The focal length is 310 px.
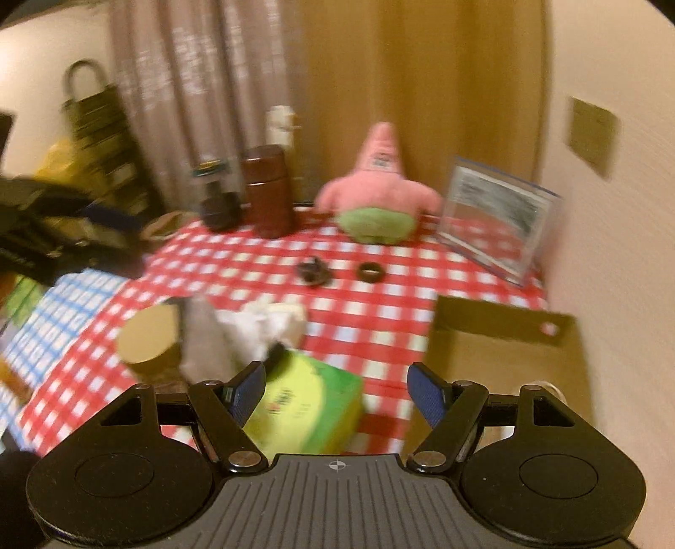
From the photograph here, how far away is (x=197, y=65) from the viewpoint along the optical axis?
134.7 centimetres

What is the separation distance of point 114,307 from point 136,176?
2047mm

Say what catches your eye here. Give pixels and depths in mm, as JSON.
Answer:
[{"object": "open cardboard box", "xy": [498, 334], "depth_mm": 409}, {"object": "tan-lidded jar", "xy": [148, 342], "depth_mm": 302}, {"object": "green tissue box", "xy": [308, 406], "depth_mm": 285}]

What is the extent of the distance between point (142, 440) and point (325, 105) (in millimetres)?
707

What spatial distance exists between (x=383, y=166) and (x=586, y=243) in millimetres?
403

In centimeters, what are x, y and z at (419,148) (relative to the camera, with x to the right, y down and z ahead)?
(18.0, -30.8, 60.9)

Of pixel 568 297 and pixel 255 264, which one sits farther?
pixel 255 264

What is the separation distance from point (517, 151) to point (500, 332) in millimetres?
403

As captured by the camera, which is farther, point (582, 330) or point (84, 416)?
point (84, 416)

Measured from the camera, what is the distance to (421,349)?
42.4cm

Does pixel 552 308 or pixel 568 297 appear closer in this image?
pixel 568 297

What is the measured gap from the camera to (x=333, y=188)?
61.2 cm

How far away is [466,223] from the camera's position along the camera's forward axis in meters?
0.545

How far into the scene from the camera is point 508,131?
0.516 meters

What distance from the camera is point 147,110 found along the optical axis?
163.8cm

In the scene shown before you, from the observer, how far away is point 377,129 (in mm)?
588

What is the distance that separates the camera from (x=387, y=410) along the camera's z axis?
1.179 ft

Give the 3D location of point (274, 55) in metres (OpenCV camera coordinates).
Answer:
(-0.300, -1.182, 1.235)
